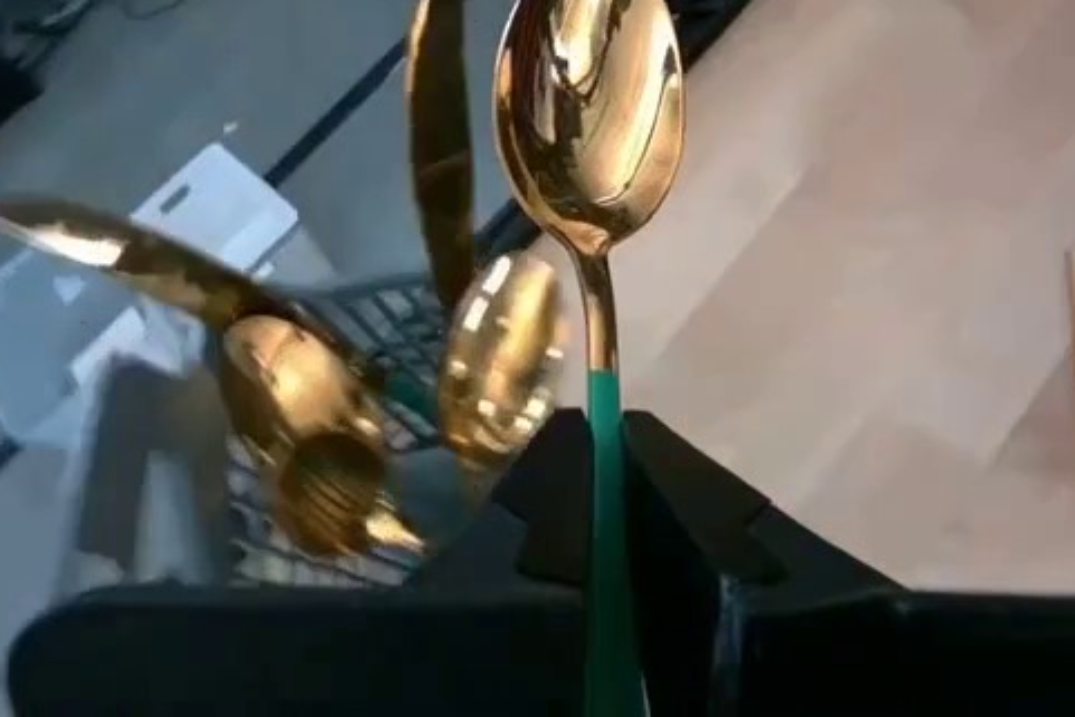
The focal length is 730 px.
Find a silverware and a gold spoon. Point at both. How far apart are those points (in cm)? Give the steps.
Silverware: pixel (436, 101), depth: about 21.2 cm
Gold spoon: pixel (302, 407), depth: about 21.9 cm
Offset across the image: about 10.0 cm
Depth offset = 21.9 - 21.2 = 0.7 cm
Distance = sqrt(offset across the image^2 + depth offset^2) = sqrt(10.0^2 + 0.7^2) = 10.0 cm
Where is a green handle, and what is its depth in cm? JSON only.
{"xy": [611, 537], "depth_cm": 8.6}
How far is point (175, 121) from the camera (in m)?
2.037
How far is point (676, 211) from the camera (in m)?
0.397
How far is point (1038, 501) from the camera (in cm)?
28.5
